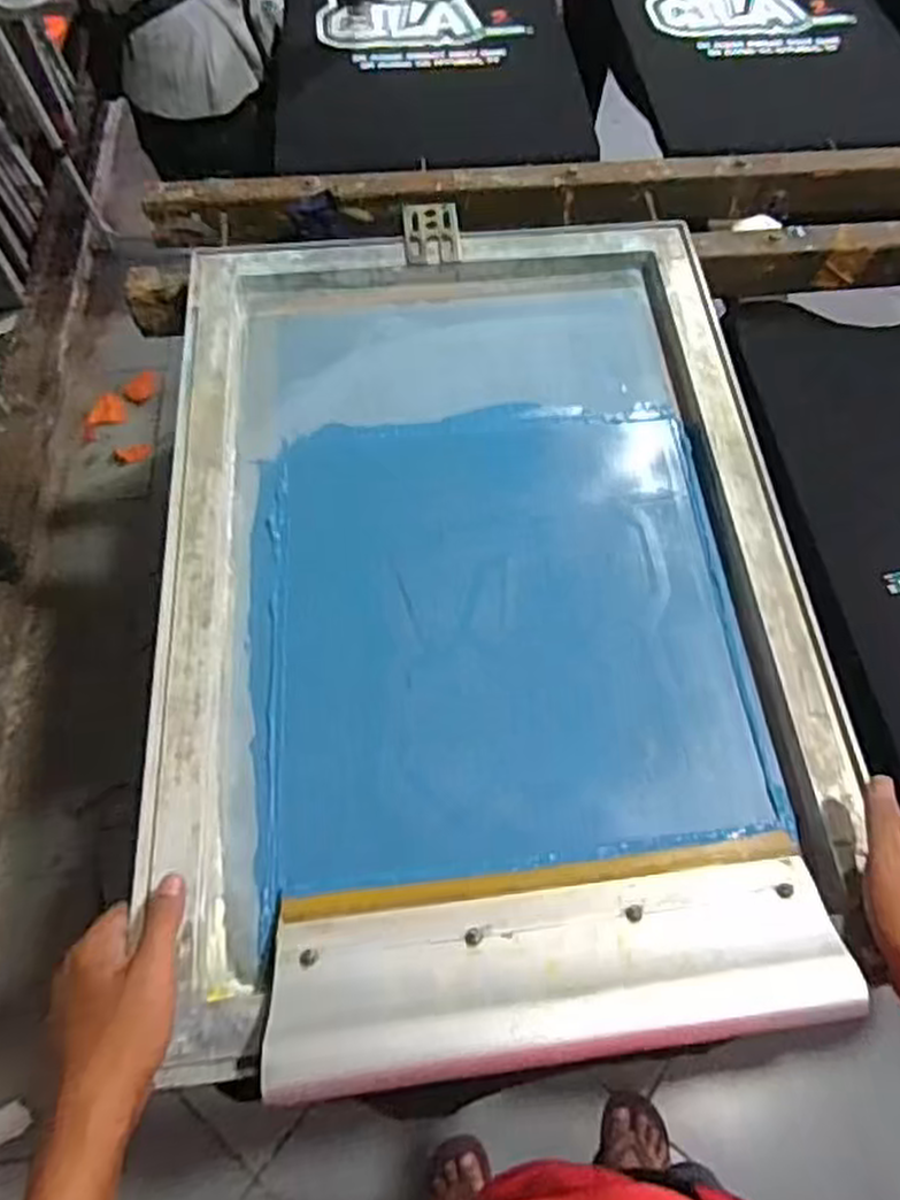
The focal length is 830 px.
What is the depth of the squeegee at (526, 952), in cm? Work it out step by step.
Opposite edges: (264, 1033), (842, 937)
True size: about 34.7 cm
Apparent size = sqrt((842 - 264)^2 + (1033 - 937)^2) = 586 px
Depth = focal length * true size / apparent size = 830 * 34.7 / 586 = 49.1 cm
